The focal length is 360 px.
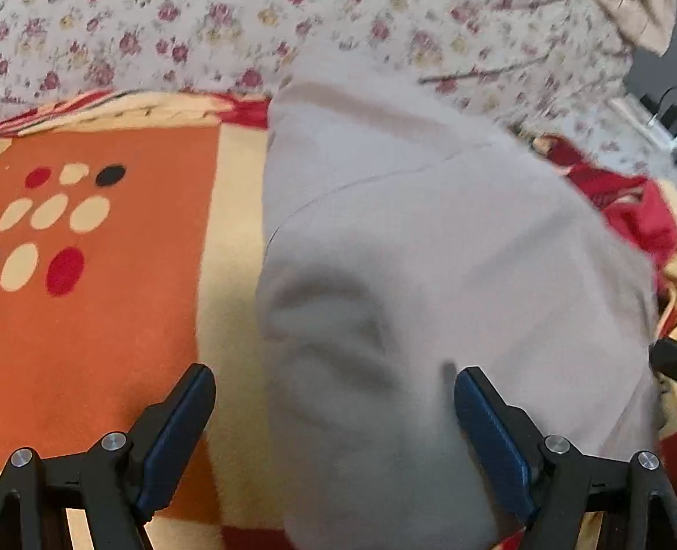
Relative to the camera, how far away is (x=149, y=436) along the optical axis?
7.0 centimetres

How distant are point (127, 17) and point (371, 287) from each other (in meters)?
0.43

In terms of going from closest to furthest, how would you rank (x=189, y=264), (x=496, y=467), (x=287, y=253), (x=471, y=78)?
(x=496, y=467) < (x=287, y=253) < (x=189, y=264) < (x=471, y=78)

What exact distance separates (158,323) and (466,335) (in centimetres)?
14.4

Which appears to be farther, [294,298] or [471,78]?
[471,78]

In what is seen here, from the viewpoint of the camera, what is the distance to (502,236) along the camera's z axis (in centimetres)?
15.7

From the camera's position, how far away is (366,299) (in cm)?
13.4

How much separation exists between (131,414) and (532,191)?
234mm

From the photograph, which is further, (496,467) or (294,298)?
(294,298)

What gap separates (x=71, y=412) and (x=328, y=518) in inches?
4.90

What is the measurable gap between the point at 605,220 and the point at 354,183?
355 millimetres

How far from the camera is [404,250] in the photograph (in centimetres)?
14.7

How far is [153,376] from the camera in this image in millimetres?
145

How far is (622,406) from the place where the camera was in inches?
4.36

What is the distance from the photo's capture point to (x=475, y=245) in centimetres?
15.3

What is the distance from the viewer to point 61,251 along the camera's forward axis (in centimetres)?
17.4

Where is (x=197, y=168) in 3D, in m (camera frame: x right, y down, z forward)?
(-0.110, -0.084, 0.257)

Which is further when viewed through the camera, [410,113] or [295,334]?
[410,113]

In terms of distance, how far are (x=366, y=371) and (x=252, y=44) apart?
389mm

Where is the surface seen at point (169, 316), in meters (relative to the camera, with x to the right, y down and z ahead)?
(-0.086, 0.021, 0.167)

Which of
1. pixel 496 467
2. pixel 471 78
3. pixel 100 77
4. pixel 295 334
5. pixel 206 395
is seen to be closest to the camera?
pixel 496 467

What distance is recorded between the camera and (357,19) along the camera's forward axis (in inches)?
14.29

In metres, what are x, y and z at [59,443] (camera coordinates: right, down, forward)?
(-0.127, 0.076, 0.111)
